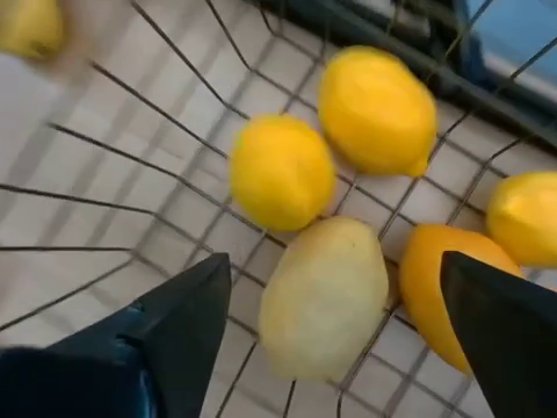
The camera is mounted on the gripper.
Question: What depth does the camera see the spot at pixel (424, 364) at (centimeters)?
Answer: Its depth is about 20.5 centimeters.

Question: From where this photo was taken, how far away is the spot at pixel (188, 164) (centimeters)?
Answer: The spot at pixel (188, 164) sits about 22.1 centimeters away.

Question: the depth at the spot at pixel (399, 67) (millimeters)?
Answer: That's 178 millimeters.

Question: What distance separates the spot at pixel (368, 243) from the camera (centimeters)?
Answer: About 16.9 centimeters.

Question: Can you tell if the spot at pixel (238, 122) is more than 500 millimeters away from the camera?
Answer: no

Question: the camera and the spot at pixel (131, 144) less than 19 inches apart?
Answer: yes

